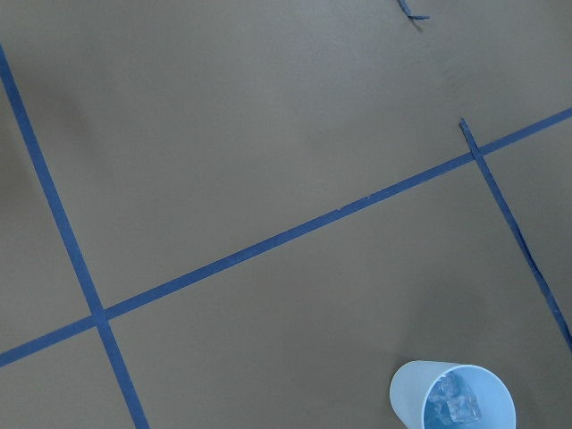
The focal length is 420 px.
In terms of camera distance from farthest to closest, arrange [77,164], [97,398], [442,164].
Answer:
[442,164], [77,164], [97,398]

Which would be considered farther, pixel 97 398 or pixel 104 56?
pixel 104 56

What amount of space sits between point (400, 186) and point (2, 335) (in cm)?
37.8

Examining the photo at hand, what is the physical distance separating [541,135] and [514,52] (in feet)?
0.331

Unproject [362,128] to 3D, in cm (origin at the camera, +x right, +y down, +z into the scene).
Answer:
(7.7, -9.0, 42.3)

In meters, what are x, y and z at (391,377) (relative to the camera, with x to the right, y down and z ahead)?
(0.097, 0.149, 0.384)

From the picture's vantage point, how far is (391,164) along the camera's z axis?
42.1 cm

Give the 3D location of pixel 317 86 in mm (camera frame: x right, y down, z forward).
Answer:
(32, -133, 423)

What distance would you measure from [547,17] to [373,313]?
16.16 inches

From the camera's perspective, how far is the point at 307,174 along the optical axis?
0.404 metres

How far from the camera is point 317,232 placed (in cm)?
39.6

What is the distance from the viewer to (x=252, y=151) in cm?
39.9

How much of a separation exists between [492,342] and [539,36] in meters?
0.355

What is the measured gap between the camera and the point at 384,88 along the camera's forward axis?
17.13 inches

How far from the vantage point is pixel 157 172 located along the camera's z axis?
0.380 metres

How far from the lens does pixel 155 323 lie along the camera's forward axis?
358 mm

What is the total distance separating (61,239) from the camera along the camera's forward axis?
14.05 inches

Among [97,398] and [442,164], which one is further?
[442,164]

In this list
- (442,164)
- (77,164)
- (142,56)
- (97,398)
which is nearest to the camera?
(97,398)

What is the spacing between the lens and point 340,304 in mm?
388

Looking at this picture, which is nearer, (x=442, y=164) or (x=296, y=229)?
(x=296, y=229)

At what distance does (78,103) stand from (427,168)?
343 mm

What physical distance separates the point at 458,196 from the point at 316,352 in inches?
8.41
